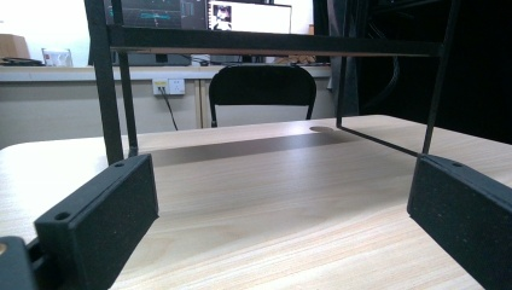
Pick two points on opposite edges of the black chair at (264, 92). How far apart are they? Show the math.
True size ~ 42.0 cm
Edges: (209, 97), (316, 88)
Apparent size = sqrt((316 - 209)**2 + (97 - 88)**2) = 107 px
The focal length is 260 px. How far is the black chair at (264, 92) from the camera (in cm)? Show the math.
Depth = focal length * true size / apparent size = 260 * 42.0 / 107 = 102.1 cm
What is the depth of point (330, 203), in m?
0.27
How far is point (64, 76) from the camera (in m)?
1.30
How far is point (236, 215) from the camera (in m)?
0.26
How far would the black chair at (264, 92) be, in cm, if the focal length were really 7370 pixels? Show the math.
Depth = focal length * true size / apparent size = 7370 * 42.0 / 107 = 2892.9 cm
